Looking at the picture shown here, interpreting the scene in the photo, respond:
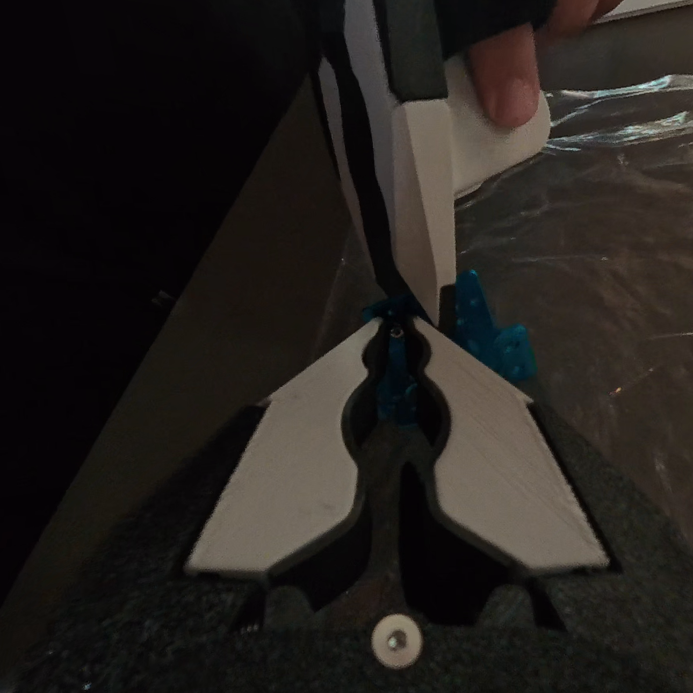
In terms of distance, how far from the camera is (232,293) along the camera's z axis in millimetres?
231

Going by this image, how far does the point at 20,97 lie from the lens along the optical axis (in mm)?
190

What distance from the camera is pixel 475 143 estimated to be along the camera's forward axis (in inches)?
4.95

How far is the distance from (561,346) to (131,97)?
8.53 inches

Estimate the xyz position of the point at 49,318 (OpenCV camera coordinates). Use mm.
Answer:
(-129, -12, 213)

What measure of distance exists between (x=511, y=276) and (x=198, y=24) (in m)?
0.20

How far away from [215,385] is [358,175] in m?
0.12

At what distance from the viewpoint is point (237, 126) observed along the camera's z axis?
0.835 ft

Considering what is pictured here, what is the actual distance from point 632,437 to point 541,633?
9.5cm

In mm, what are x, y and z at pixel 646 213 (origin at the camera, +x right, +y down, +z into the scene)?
(105, -46, 139)

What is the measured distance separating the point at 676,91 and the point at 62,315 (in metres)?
0.27

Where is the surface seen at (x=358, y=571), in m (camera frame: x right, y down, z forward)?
(0.003, 0.039, 0.074)

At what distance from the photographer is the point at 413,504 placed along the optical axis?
14.5cm

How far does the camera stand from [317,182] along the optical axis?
0.23 m

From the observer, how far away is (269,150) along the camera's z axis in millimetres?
258

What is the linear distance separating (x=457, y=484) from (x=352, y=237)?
0.15m

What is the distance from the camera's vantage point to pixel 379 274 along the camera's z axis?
15.9 centimetres

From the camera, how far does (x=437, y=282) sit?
129mm
